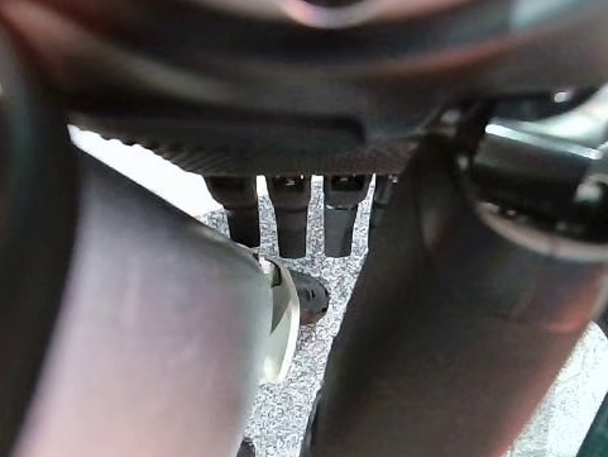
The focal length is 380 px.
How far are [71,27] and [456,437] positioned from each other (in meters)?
0.092

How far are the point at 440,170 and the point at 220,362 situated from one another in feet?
0.224

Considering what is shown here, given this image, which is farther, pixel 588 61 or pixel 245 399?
pixel 245 399

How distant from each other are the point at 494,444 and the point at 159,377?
0.068 m

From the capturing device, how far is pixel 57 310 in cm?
5.8

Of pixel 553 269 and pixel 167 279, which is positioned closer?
pixel 553 269

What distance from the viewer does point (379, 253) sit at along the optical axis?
0.072m

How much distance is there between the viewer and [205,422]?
0.292ft

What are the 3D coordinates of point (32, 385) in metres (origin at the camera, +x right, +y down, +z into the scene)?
(-0.040, 0.023, 0.054)

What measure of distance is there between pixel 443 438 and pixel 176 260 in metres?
0.065

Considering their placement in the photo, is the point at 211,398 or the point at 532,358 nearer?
the point at 532,358

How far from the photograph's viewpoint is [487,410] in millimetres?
67

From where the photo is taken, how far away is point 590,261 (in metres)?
0.052

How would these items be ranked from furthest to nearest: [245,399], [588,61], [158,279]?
[245,399], [158,279], [588,61]

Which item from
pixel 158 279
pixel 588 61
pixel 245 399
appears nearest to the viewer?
pixel 588 61

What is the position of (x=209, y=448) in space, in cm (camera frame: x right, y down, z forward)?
(-2.4, 5.6, 9.2)

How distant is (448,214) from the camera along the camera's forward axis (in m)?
0.057

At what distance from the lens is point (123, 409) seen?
65 mm

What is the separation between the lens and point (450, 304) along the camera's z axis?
59mm

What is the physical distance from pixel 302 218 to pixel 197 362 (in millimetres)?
115

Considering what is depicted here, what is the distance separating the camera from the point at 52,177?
0.059 meters

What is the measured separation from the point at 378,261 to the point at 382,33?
0.038 meters

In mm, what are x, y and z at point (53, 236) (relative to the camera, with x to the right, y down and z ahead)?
(-38, 1, 58)
